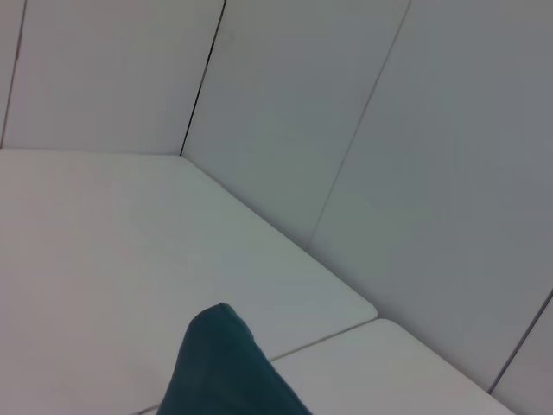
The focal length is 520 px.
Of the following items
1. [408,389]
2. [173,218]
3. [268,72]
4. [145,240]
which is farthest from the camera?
[268,72]

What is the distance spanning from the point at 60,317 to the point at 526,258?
61.6 cm

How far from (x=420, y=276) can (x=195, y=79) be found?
0.620 metres

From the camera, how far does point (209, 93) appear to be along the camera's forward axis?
1.130 meters

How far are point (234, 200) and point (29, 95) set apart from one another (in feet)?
1.364

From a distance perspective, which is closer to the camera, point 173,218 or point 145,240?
point 145,240

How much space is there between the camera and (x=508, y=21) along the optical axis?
74.7 cm

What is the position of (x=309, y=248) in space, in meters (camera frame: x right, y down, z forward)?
(0.073, 0.071, 0.992)

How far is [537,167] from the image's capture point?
73.2 cm

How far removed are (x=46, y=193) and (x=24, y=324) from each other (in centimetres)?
31.8

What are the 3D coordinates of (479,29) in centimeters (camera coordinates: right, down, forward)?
(30.4, -26.4, 77.3)

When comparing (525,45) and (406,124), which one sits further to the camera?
(406,124)

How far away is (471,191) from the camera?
792mm

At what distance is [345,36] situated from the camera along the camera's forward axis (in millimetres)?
917

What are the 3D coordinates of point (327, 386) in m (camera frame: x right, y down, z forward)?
(0.069, 0.216, 0.654)

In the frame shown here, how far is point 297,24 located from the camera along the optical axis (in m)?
0.977

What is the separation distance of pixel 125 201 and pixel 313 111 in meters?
0.372

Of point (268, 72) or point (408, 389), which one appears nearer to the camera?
point (408, 389)

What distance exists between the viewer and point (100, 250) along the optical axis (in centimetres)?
74.3

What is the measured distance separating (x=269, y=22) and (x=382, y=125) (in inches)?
12.62

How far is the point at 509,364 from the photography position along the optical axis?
770 millimetres

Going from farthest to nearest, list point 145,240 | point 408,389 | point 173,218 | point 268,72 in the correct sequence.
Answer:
point 268,72 > point 173,218 > point 145,240 > point 408,389

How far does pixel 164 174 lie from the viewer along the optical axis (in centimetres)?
106.9
